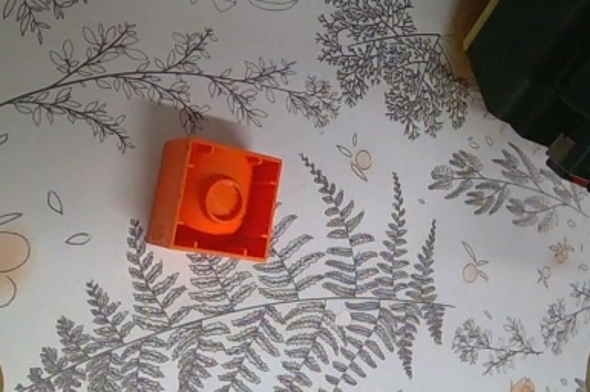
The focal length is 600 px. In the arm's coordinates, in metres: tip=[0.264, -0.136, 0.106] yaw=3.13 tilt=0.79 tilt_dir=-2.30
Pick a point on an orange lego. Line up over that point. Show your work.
Orange lego: at (213, 204)
Going straight down, the gripper lands at: (113, 289)
Gap right in the picture ≈ 0.025 m
Gap up in the picture ≈ 0.024 m
Picture right, in the arm's axes = (cos(yaw), sin(yaw)) = (cos(3.13), sin(3.13)) = (-1.000, 0.012)
Picture up, in the arm's axes = (-sin(yaw), cos(yaw)) = (-0.012, -1.000)
Move = gap right × picture right + gap up × picture up = 0.025 × (-1.000, 0.012) + 0.024 × (-0.012, -1.000) = (-0.025, -0.024) m
New position = tip + move = (0.264, -0.136) + (-0.025, -0.024) = (0.239, -0.160) m
Length of the move = √((-0.025)² + (-0.024)²) = 0.035 m
Lined up before the move (within 0.02 m)? 0.035 ≥ 0.02, so no
